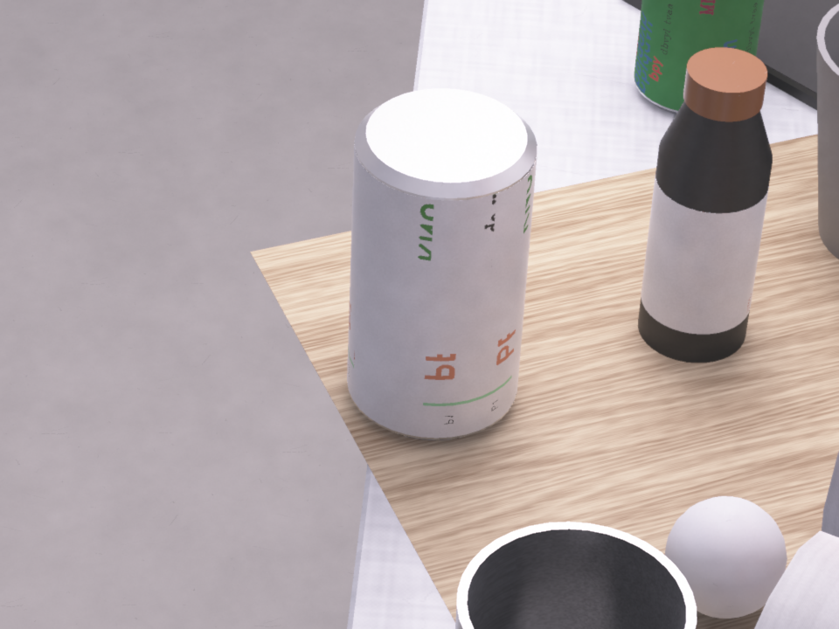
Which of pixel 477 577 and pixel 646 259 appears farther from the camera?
pixel 646 259

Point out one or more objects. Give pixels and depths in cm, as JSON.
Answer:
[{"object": "can", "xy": [439, 262], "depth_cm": 94.7}]

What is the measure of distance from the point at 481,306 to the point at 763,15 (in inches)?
13.00

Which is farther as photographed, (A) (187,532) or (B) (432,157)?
(A) (187,532)

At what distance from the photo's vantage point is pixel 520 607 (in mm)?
857

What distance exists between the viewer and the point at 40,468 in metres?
1.983

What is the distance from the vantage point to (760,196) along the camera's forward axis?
3.301ft

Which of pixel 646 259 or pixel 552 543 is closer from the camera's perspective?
pixel 552 543

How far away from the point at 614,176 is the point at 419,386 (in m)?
0.199

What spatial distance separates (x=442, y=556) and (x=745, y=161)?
188 millimetres

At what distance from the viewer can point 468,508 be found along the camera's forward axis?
97.8cm

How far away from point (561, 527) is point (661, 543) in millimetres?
136

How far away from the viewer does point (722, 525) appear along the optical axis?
0.916 metres

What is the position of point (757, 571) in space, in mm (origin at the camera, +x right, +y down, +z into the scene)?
(117, 89, 914)

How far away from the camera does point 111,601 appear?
1.879 m

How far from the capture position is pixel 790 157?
1.158 meters

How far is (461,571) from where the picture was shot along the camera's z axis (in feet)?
3.125

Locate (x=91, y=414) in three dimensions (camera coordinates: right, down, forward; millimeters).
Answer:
(-252, 77, 2032)
